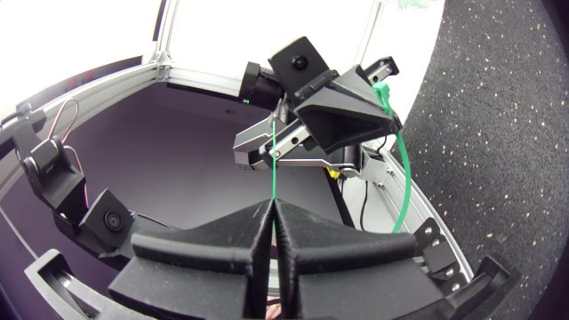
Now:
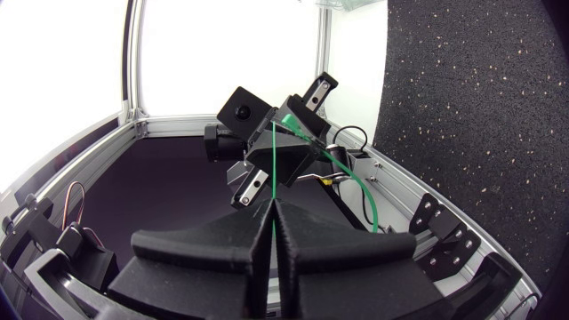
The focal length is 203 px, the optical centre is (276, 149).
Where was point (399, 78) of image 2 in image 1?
[436, 89]
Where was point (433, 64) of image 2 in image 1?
[475, 85]
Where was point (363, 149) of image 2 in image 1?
[379, 151]
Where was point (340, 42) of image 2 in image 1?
[386, 39]
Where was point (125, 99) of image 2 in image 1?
[155, 40]
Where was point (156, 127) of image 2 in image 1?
[178, 74]
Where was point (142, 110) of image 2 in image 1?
[169, 55]
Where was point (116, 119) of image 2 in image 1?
[140, 57]
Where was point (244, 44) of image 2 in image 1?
[288, 14]
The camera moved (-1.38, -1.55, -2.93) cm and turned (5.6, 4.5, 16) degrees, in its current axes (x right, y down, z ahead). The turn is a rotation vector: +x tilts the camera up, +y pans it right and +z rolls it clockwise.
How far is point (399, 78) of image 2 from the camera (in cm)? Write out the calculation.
Match in image 1: (436, 89)
Lens distortion: too large to triangulate
Depth by eye: about 38.2 cm
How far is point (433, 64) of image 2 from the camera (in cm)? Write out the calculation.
Match in image 1: (475, 85)
Lens distortion: too large to triangulate
Depth by eye: about 27.9 cm
